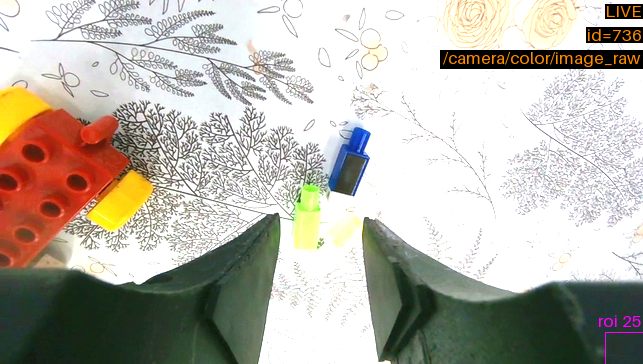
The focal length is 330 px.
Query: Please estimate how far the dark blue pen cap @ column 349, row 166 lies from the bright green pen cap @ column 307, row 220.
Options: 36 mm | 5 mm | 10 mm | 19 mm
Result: 36 mm
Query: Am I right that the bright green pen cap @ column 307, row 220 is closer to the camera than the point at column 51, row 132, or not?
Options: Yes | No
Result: No
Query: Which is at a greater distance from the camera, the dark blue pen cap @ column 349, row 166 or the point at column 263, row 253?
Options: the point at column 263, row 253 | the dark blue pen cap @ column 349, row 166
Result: the dark blue pen cap @ column 349, row 166
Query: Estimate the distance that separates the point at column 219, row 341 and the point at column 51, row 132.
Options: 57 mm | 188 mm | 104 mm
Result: 104 mm
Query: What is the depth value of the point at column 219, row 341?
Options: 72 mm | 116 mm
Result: 72 mm
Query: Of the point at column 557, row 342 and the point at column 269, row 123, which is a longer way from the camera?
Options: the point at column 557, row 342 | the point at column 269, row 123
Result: the point at column 269, row 123
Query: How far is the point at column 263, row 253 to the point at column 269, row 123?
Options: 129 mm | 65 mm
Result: 65 mm
